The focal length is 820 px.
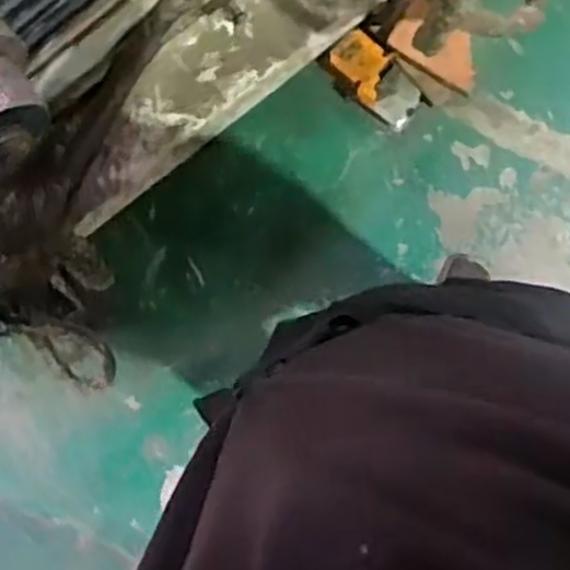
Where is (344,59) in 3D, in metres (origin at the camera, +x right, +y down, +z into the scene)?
(0.106, -0.401, 1.464)

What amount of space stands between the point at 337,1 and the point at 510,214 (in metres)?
0.49

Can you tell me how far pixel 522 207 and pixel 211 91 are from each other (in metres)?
0.60

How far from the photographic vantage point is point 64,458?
1.61 m

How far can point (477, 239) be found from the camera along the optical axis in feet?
4.94

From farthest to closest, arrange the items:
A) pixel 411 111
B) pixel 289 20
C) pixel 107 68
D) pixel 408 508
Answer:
pixel 411 111 → pixel 289 20 → pixel 107 68 → pixel 408 508

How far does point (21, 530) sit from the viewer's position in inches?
63.89

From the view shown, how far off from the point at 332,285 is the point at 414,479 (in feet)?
4.09

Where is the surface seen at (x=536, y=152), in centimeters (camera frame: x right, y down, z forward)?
(46.7, -24.6, 150.9)

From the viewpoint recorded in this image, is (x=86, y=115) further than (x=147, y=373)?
No

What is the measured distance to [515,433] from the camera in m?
0.30

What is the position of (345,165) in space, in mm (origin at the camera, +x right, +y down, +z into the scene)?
(113, -223, 1535)

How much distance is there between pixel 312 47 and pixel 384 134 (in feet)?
0.75

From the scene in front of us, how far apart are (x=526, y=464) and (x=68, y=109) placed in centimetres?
106.6

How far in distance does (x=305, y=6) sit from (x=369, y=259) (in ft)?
1.55

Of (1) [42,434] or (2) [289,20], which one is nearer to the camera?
(2) [289,20]

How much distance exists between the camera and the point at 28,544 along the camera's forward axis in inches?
63.95

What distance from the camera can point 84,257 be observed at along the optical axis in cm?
132.0

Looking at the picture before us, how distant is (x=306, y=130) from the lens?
1535 millimetres

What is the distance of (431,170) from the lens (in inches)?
60.08

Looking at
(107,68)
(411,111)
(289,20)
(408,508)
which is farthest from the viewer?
(411,111)

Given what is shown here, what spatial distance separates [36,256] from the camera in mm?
1356

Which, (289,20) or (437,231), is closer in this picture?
(289,20)
